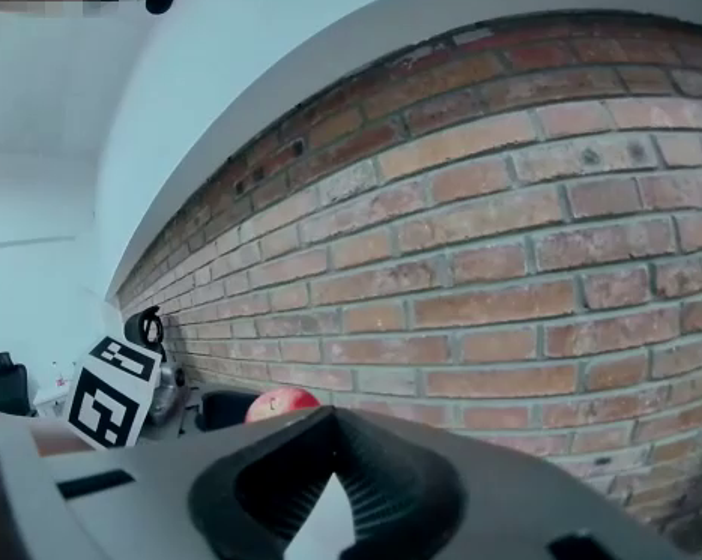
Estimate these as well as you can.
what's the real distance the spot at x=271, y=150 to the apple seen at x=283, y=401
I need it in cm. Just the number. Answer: 47.7
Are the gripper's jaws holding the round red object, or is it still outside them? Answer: It's still outside the jaws, just beyond them.
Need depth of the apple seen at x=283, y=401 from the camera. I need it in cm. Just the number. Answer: 18.2
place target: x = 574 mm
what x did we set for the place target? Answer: 574 mm
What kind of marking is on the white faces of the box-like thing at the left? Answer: It has black and white square fiducial-style markers on its faces.
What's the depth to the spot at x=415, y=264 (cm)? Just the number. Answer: 32.6
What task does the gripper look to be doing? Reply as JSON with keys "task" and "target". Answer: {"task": "reaching for or picking up an object", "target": "round red object"}
